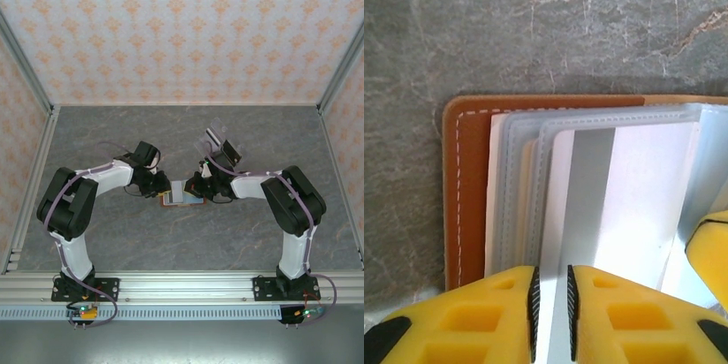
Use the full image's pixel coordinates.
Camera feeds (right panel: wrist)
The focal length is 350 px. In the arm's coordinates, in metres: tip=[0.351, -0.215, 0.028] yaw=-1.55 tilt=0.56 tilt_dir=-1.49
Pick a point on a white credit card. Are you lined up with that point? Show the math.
White credit card: pixel (624, 196)
Where the gripper would land: (547, 274)
Error right in the picture ≈ 0.026 m
Error up in the picture ≈ 0.016 m
Picture right, in the arm's axes = (cos(yaw), sin(yaw)) = (cos(-1.55), sin(-1.55)) = (0.021, -1.000)
Picture up, in the arm's axes = (-sin(yaw), cos(yaw)) = (1.000, 0.021)
Move = error right × picture right + error up × picture up = 0.026 × (0.021, -1.000) + 0.016 × (1.000, 0.021) = (0.017, -0.026) m
Goal = tip + move = (0.351, -0.215) + (0.017, -0.026) = (0.368, -0.241) m
Length of the move = √(0.017² + (-0.026)²) = 0.031 m
Lined up (within 0.02 m)? 0.031 ≥ 0.02, so no
